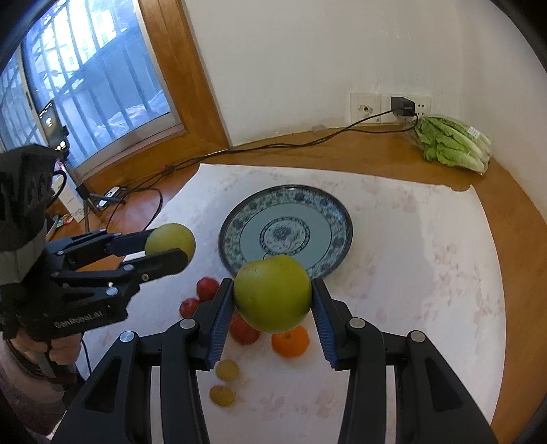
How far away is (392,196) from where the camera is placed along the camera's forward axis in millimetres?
296

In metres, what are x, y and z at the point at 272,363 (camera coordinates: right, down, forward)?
(-0.001, 0.135, 0.184)

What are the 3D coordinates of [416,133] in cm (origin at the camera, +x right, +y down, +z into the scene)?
(31.9, -21.6, 35.8)

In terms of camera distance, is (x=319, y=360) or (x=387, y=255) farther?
(x=387, y=255)

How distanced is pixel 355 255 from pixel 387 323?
0.094m

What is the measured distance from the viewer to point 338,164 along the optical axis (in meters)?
0.387

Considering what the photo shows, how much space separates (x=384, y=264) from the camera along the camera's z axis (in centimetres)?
22.8

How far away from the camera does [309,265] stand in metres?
0.244

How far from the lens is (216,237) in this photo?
31.1 centimetres

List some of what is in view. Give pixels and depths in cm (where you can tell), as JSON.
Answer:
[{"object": "window", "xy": [85, 85]}, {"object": "white cloth", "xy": [410, 260], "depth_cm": 22.2}]

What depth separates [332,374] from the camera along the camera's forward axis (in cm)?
16.5

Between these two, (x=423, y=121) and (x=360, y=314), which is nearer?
(x=360, y=314)

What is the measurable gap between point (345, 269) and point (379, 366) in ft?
0.627

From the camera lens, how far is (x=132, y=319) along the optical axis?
239 mm

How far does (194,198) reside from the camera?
1.282 feet

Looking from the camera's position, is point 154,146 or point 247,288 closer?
point 247,288

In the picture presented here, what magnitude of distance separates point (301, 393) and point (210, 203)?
0.328 m

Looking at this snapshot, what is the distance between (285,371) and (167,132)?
631 millimetres
